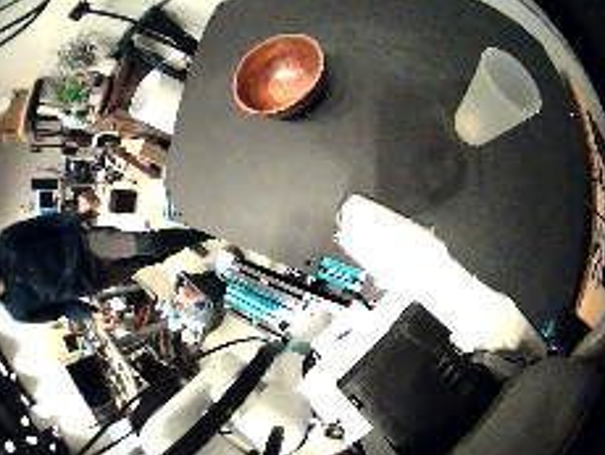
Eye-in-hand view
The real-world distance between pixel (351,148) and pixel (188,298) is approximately 136.3 centimeters.
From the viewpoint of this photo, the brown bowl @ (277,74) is 38.7 centimeters away.
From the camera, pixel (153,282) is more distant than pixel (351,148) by 157.3 centimeters.
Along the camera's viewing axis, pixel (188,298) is 119.8 centimeters out.
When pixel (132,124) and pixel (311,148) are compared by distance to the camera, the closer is pixel (311,148).
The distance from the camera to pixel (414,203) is 33.4 centimeters.
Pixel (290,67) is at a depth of 37.1 centimeters.
